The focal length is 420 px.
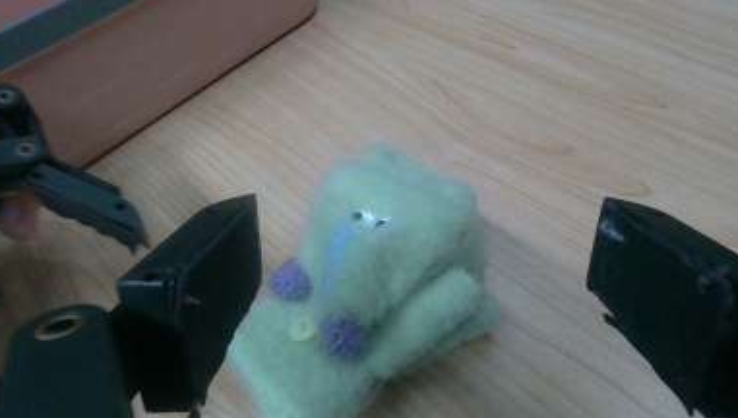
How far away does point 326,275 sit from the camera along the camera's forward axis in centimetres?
15.7

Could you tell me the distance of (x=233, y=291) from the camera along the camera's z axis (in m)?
0.081

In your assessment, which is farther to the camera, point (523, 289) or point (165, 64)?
point (165, 64)

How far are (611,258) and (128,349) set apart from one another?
0.089m

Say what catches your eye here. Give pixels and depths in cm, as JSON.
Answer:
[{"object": "yellow button", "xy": [305, 329], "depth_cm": 15.8}]

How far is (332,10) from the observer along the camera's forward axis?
330 mm

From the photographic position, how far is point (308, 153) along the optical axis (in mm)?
249

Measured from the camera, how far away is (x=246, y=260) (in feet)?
0.285

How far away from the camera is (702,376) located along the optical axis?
6.5 cm

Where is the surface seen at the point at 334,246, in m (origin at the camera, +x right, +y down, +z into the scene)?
(-0.013, 0.014, 0.156)

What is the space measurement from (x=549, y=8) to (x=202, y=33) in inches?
9.50

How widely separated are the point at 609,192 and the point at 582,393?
0.101 meters

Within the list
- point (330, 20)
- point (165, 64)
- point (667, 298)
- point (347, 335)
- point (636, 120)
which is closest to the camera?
point (667, 298)

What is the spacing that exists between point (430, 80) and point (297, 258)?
0.159 metres

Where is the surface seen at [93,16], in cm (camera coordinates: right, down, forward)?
(-14.1, -9.9, 21.7)

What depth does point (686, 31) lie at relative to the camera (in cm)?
26.6

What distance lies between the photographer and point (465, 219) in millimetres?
155

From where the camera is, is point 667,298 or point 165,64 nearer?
point 667,298
